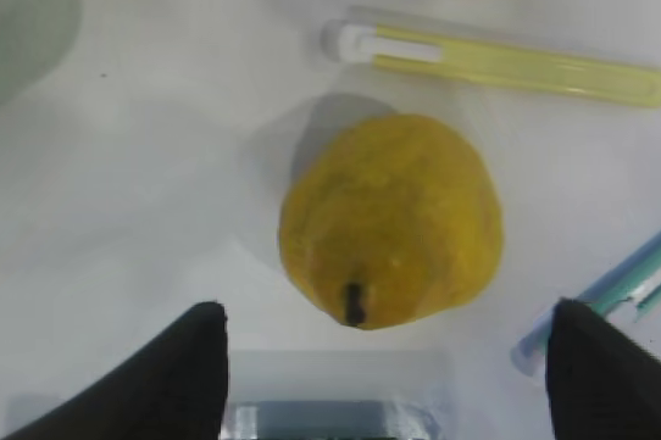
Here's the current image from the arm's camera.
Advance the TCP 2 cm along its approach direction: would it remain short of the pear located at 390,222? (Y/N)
Y
